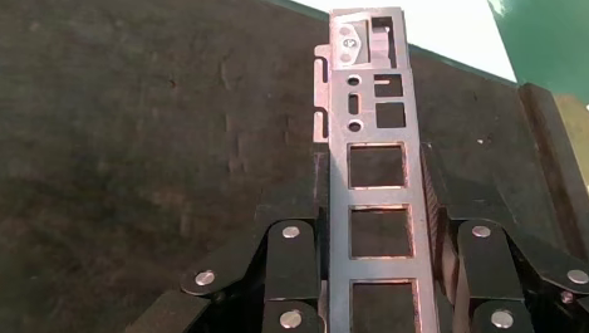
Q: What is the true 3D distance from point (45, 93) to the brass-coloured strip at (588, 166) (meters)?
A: 0.294
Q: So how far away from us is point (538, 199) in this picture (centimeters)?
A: 29.7
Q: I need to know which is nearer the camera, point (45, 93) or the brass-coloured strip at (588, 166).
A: point (45, 93)
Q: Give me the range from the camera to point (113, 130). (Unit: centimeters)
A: 20.5
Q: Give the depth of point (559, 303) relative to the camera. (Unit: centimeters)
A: 10.2
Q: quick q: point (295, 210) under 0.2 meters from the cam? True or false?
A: True
